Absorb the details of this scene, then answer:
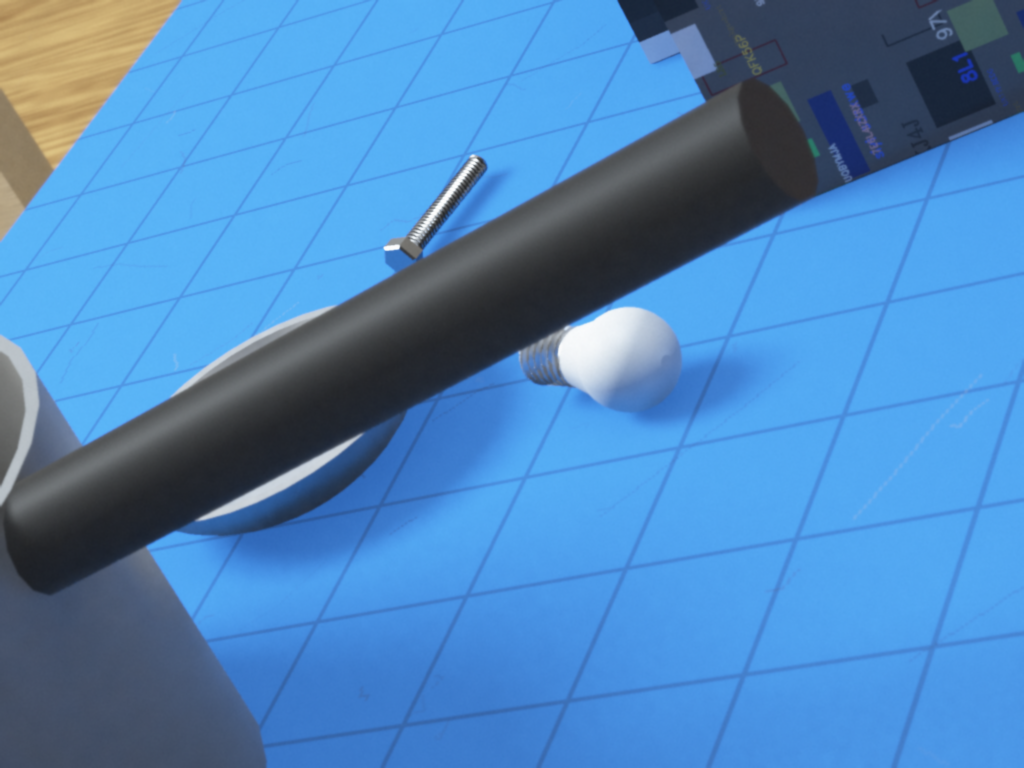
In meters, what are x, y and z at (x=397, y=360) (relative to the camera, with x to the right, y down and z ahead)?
(-0.019, -0.004, 0.519)

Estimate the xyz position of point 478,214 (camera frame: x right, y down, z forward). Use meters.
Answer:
(-0.009, -0.044, 0.802)

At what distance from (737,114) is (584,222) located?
0.03m

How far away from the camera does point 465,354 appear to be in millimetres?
516

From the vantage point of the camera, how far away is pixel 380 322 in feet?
1.70

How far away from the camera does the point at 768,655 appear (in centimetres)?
58.5

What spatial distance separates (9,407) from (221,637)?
77 millimetres

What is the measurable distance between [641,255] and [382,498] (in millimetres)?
219

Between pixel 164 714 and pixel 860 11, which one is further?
pixel 860 11

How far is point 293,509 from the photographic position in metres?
0.70

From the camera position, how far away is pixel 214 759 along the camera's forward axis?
611 mm

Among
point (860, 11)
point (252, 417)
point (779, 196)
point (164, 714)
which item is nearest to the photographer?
point (779, 196)

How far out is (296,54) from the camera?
3.138 feet

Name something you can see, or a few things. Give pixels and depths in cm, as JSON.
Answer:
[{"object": "bulb", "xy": [610, 359], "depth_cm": 66.7}]

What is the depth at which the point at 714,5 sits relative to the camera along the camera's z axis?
2.287 feet

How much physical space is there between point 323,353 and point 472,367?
2.6cm

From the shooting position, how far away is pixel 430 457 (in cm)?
70.9

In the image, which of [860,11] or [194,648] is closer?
[194,648]
